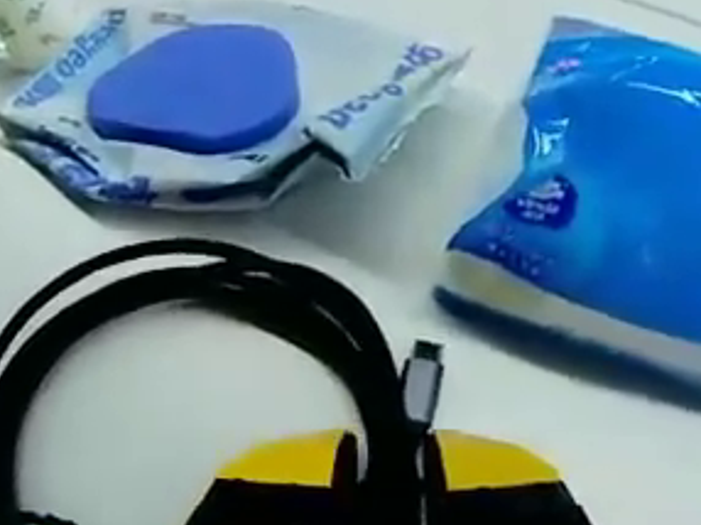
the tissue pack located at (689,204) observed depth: 102 mm
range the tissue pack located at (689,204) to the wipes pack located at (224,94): 167 mm
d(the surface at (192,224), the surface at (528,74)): 165 mm
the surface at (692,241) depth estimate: 103 mm
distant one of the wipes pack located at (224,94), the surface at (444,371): The wipes pack located at (224,94)
